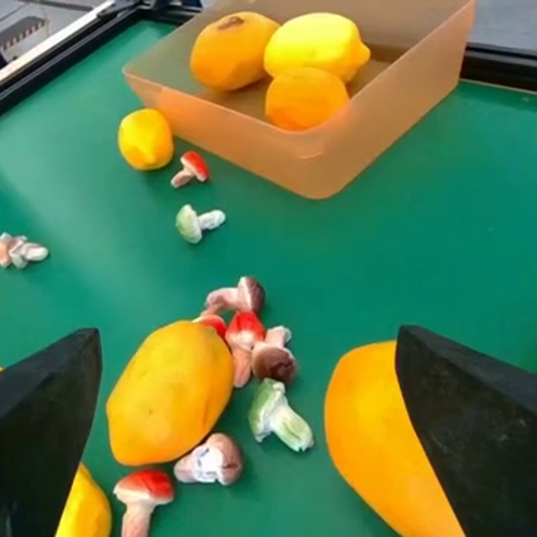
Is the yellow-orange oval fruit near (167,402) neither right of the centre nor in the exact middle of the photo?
Yes.
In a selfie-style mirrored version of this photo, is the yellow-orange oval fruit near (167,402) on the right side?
Yes.
